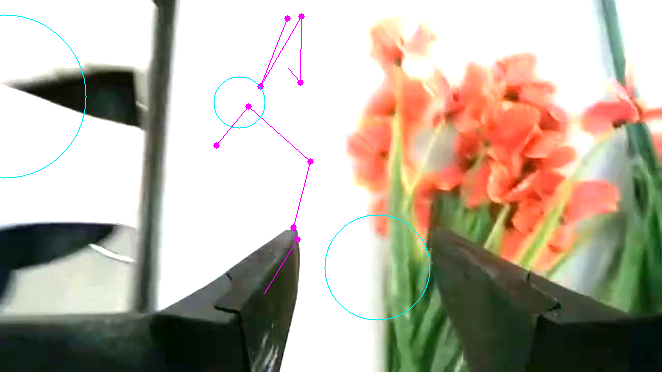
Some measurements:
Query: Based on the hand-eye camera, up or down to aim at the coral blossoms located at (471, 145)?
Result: up
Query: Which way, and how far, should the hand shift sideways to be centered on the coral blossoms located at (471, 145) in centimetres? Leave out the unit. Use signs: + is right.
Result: +5.3
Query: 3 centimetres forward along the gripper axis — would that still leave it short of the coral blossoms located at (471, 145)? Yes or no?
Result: yes
